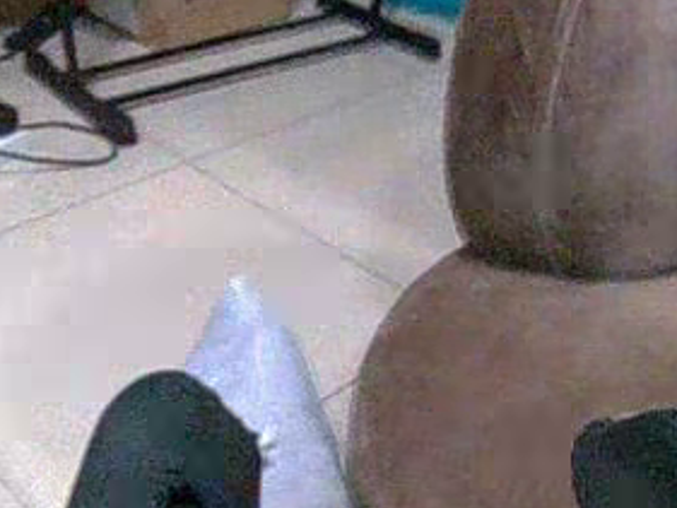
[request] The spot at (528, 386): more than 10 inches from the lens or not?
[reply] Yes
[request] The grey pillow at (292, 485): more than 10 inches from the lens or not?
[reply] Yes
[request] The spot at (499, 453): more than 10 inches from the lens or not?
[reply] Yes
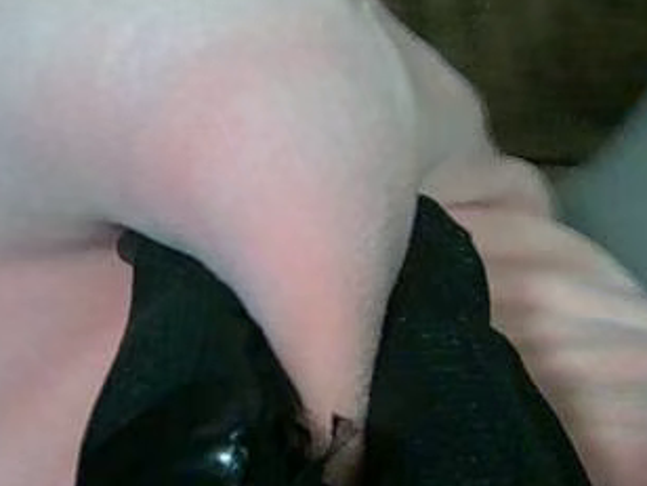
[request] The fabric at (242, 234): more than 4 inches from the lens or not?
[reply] No
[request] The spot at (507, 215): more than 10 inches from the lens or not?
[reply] No
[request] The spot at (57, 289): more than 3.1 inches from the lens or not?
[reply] Yes
